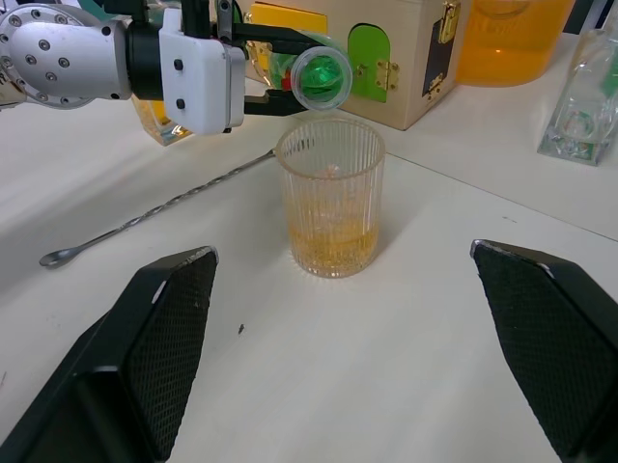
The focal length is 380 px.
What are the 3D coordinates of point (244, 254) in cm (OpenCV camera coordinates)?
(-4.9, 2.0, 30.7)

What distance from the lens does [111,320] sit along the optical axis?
6.4 cm

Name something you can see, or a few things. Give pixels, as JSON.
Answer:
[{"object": "glass", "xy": [332, 199]}]

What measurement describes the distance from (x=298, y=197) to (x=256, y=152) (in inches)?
7.38

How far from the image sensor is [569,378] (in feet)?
0.22

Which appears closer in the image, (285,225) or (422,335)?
(422,335)

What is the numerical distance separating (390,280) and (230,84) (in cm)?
17.3

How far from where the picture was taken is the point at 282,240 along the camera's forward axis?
315 mm

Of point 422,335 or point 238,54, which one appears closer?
point 238,54

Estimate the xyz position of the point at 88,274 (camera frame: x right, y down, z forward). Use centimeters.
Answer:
(-17.2, 3.6, 30.1)

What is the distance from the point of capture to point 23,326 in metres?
0.27

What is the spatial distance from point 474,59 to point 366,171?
12.16 inches

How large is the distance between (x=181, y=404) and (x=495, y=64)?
490 mm

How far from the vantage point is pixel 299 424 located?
0.22m

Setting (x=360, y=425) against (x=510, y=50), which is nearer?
(x=360, y=425)

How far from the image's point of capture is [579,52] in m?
0.32

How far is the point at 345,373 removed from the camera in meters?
0.23

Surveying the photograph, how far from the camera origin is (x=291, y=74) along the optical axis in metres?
0.26
